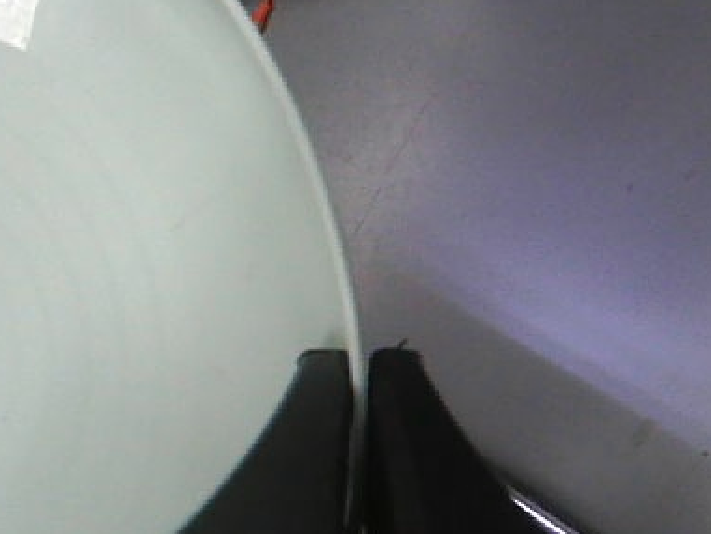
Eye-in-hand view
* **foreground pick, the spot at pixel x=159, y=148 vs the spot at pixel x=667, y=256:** the spot at pixel x=159, y=148
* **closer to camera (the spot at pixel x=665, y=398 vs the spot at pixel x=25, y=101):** the spot at pixel x=25, y=101
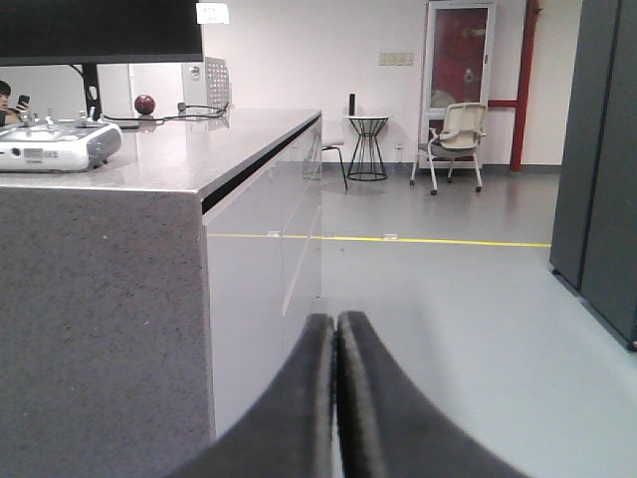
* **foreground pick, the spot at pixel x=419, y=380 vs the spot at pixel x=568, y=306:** the spot at pixel x=419, y=380
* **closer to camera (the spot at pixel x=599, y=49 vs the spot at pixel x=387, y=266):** the spot at pixel x=599, y=49
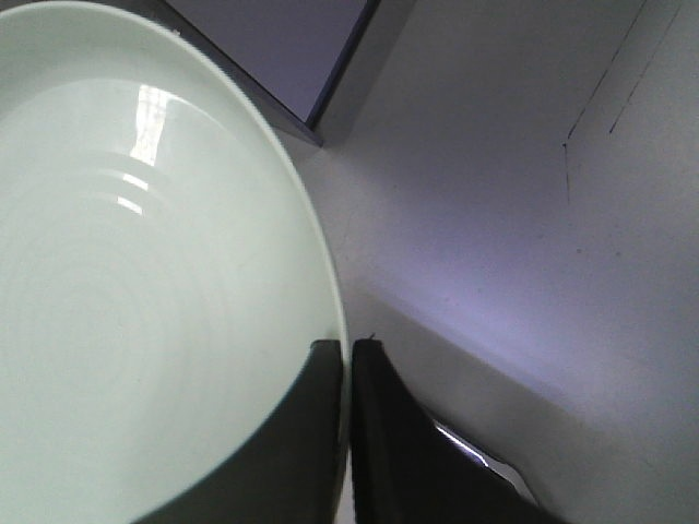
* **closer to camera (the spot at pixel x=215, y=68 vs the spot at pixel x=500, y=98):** the spot at pixel x=215, y=68
